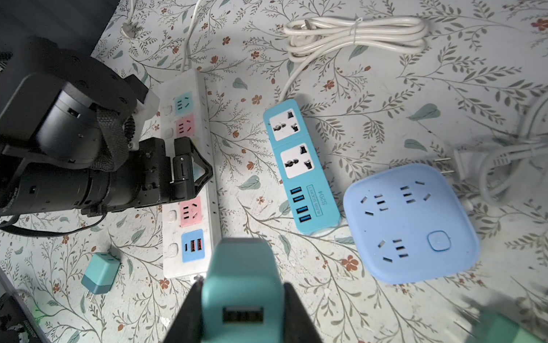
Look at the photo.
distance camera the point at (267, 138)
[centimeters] around 35.6 cm
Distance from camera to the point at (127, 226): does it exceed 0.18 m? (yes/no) yes
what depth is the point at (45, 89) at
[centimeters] around 12.7 cm
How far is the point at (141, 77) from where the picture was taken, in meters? around 0.475 m
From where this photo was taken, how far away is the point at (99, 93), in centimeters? around 15.1 cm
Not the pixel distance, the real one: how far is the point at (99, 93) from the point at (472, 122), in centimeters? around 35.8 cm
